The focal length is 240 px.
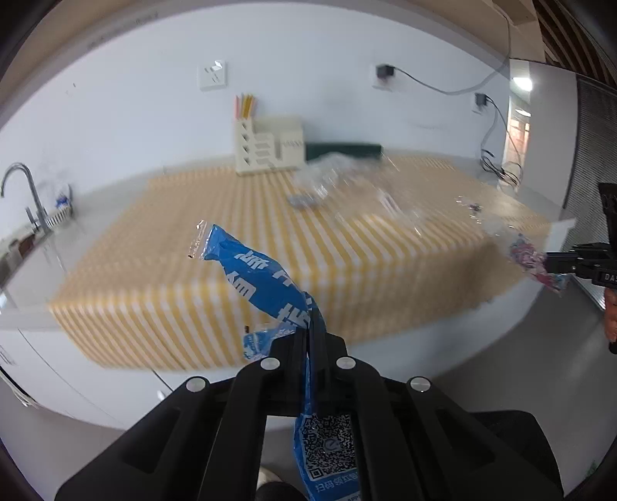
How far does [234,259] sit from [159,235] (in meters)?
0.315

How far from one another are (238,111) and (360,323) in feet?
2.217

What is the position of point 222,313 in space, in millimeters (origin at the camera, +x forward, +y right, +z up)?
(270, -103, -69)

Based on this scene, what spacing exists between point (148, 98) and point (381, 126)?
838 millimetres

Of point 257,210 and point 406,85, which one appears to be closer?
point 257,210

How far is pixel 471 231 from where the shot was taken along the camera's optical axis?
351 millimetres

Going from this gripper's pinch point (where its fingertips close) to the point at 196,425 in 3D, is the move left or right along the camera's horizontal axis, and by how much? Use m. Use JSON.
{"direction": "left", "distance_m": 0.032}

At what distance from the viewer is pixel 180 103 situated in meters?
0.564

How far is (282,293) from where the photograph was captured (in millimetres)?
124

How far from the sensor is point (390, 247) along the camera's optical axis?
30.7 centimetres

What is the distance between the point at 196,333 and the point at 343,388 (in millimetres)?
265

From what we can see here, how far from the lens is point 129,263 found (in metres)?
0.282

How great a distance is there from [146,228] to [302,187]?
1.123ft

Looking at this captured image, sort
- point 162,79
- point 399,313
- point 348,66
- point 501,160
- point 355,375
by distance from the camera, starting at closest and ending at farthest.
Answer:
point 355,375
point 399,313
point 162,79
point 348,66
point 501,160

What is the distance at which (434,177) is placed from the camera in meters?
0.664

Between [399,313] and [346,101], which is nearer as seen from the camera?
[399,313]

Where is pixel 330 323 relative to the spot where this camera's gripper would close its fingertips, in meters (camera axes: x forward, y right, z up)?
(0.204, 0.033, -0.063)

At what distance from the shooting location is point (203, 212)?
42.6 cm

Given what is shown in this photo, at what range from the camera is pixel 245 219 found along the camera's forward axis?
39.0cm

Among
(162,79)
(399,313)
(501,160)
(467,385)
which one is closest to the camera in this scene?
(399,313)

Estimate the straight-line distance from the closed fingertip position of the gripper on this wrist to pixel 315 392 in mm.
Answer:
60

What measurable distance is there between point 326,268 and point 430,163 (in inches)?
33.52

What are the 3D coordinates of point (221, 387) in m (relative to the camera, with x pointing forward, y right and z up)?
(0.072, -0.031, -0.047)

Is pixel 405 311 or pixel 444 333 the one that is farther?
pixel 444 333

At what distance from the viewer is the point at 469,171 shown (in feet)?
3.079

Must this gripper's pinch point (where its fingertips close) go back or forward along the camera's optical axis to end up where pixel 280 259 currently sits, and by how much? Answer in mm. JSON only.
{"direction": "forward", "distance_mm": 156}

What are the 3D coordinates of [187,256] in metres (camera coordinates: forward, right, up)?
(0.295, -0.164, 0.000)
